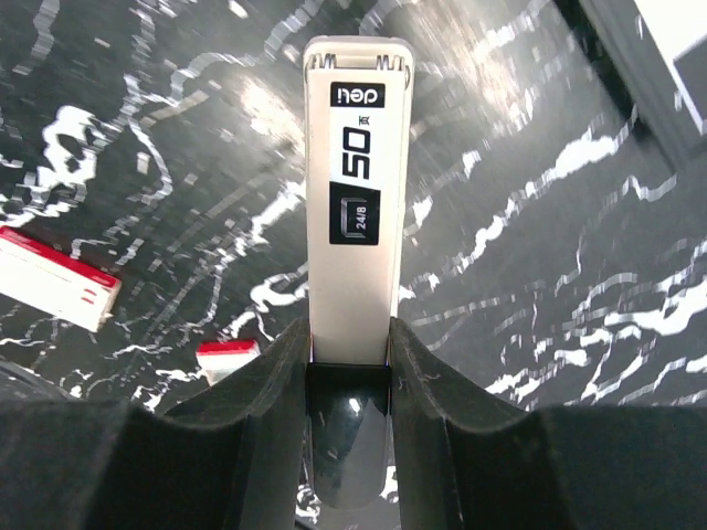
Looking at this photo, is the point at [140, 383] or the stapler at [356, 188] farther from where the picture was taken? The point at [140, 383]
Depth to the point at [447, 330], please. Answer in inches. 10.7 inches
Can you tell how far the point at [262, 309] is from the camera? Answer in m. 0.268 meters
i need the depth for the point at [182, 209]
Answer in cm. 23.2 centimeters
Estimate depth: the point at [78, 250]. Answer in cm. 24.9 centimeters
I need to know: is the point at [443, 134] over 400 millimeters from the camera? No
